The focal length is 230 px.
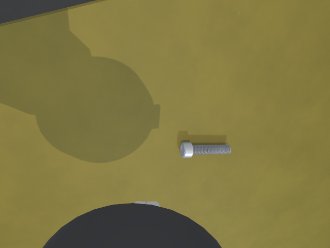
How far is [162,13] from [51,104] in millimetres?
140

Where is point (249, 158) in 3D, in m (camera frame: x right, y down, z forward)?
(0.120, 0.049, 0.326)

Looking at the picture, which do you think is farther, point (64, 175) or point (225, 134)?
point (225, 134)

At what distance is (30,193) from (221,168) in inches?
9.57

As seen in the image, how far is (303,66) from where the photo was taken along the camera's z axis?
283mm

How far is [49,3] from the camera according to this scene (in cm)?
95.4

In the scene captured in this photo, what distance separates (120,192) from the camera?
0.294m

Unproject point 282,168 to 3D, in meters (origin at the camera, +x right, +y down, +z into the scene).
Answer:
(0.181, 0.069, 0.353)

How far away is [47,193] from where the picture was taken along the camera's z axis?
268 mm

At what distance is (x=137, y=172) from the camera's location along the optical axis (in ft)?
0.942

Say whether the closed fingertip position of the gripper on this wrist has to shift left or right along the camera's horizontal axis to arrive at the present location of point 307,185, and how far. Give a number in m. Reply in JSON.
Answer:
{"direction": "right", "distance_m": 0.255}

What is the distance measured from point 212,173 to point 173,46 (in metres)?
0.181

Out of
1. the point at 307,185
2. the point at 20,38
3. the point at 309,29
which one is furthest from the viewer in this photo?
the point at 307,185

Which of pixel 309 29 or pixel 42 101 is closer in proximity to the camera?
pixel 42 101

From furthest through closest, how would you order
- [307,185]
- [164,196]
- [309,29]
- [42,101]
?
[307,185], [164,196], [309,29], [42,101]

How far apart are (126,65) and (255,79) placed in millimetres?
154

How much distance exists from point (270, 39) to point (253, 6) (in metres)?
0.043

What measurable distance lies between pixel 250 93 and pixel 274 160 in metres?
0.126

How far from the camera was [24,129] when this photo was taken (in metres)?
0.230

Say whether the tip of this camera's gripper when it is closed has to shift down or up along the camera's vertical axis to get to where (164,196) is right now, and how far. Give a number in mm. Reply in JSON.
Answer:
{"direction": "down", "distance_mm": 41}

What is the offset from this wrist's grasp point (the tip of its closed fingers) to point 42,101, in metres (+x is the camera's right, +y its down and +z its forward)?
(-0.107, -0.080, 0.057)

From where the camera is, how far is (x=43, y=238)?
0.294 meters

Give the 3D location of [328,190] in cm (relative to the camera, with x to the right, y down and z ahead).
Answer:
(29.3, 11.7, 40.8)

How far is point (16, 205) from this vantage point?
0.265 meters

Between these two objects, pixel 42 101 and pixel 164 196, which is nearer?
pixel 42 101

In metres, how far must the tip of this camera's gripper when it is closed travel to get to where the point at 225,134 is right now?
0.166

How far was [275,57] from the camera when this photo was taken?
268 millimetres
